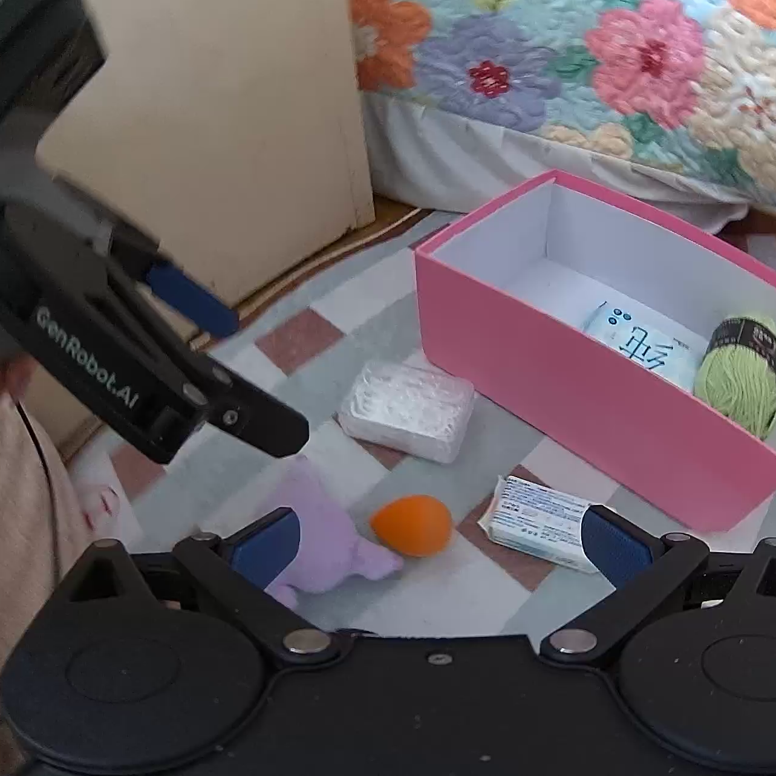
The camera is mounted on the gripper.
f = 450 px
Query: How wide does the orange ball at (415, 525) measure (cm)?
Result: 4.6 centimeters.
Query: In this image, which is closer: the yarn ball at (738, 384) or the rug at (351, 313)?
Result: The yarn ball.
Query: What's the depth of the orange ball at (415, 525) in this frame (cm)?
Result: 26.6 centimeters.
